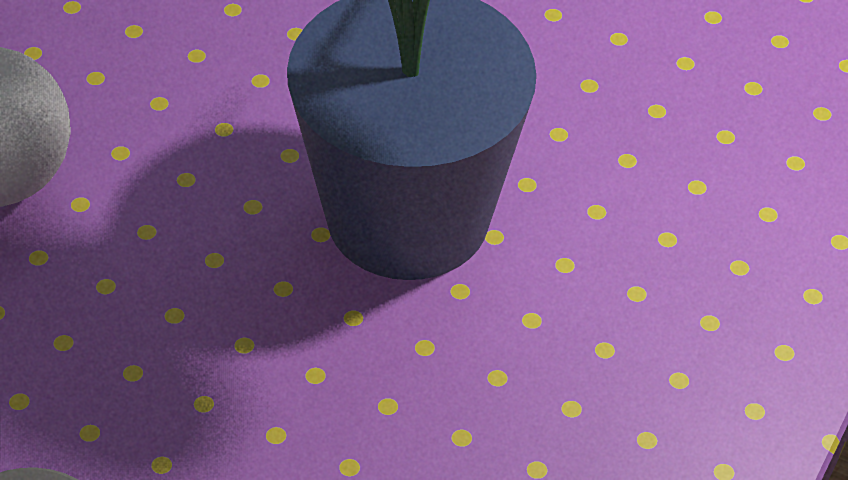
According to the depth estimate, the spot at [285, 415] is 93.0 cm from the camera.
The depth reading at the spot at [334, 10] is 94.8 cm.
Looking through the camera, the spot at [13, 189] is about 96.1 cm away.
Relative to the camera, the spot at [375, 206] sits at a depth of 92.6 cm.
